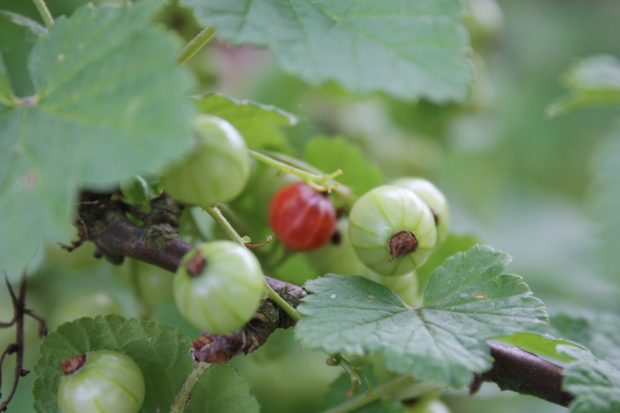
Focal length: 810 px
Q1. From where this photo was taken, how far away is the berry stem at x=240, y=240?
A1. 9.6 centimeters

Q2. How far away does the brown twig at x=270, y=317 sit from the point where this was shot?
A2. 9.5 centimeters

Q3. What's the length of the vector from the unripe green gooseberry at x=218, y=286 to the green leaf at x=429, y=326?
A3. 2.7 centimeters

Q4. Measure the straight-line distance from the berry stem at x=240, y=240 to the brown twig at x=270, y=317.
A4. 1.0 centimeters

